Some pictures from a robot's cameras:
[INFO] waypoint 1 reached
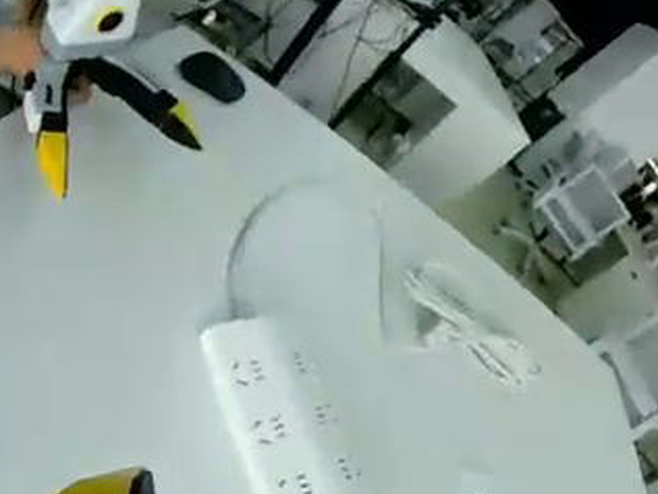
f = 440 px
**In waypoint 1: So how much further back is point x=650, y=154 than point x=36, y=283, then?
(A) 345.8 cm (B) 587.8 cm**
(A)

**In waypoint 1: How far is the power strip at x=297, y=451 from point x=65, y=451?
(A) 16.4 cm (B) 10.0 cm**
(A)

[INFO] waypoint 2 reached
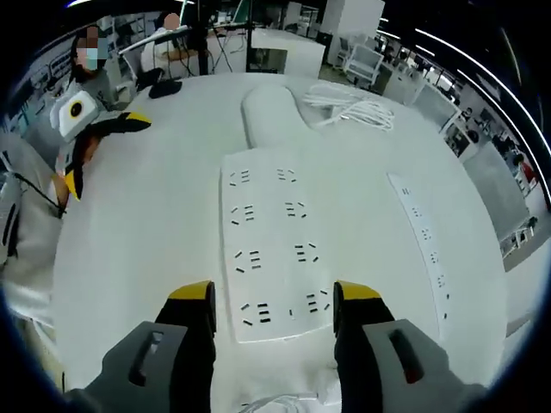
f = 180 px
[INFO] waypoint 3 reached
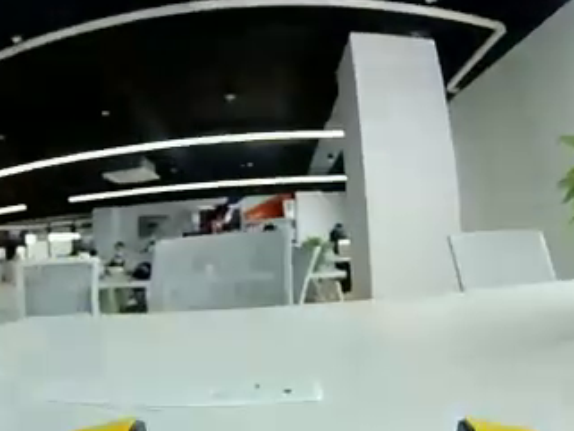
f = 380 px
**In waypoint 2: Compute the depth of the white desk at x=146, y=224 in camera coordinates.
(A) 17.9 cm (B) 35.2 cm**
(A)

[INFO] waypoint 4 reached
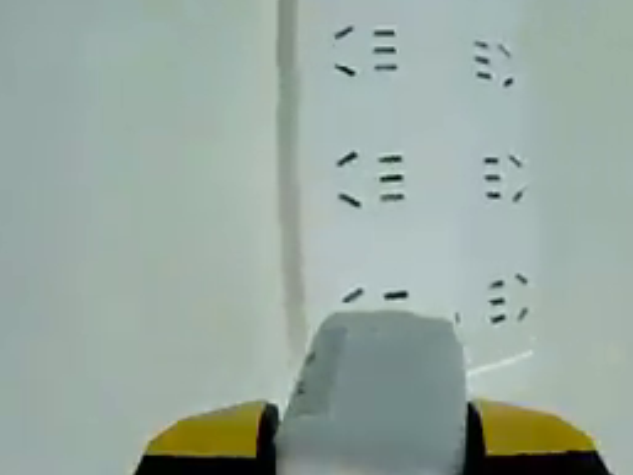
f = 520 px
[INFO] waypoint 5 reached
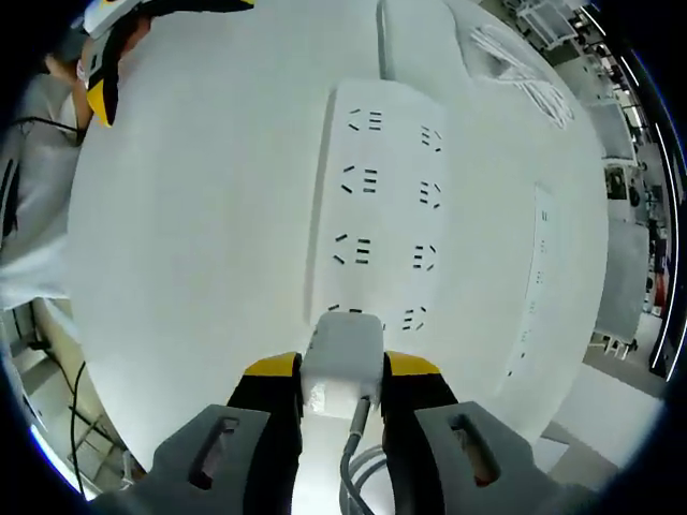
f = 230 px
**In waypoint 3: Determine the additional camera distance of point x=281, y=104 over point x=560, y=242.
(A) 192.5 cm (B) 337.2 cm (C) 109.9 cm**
(A)

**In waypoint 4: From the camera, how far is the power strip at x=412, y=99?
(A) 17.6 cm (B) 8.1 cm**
(A)

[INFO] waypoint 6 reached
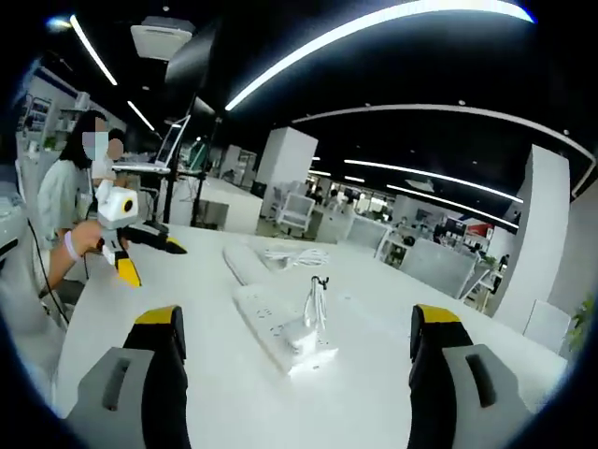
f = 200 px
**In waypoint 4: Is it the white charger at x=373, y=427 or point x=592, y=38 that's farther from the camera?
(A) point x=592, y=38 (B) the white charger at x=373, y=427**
(A)

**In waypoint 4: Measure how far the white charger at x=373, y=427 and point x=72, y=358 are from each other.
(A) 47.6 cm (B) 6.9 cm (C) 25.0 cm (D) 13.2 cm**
(D)

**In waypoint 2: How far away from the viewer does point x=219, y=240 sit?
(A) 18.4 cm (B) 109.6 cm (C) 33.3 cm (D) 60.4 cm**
(A)

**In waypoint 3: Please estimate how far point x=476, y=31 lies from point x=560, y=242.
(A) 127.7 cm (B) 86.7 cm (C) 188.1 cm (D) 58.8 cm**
(C)

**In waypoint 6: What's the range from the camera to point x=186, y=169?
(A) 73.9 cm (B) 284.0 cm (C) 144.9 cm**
(C)

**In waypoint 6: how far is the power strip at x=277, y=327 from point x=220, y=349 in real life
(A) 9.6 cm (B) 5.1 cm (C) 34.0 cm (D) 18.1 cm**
(A)

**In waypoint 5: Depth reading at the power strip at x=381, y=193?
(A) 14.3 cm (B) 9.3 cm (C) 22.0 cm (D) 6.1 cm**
(A)

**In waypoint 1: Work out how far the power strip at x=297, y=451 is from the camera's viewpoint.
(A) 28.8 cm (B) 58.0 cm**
(A)

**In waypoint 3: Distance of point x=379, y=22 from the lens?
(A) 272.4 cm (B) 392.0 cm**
(A)

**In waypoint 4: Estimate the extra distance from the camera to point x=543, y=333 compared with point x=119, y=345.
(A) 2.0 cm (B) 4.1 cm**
(B)

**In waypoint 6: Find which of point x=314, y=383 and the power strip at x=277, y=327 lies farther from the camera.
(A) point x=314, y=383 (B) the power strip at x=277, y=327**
(B)

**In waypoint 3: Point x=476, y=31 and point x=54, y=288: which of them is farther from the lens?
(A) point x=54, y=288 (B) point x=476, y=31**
(B)

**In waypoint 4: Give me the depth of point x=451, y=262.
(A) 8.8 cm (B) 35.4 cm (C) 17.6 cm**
(C)

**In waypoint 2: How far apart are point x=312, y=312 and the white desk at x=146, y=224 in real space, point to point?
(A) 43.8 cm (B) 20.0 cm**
(B)

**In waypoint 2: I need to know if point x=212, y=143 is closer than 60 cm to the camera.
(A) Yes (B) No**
(A)

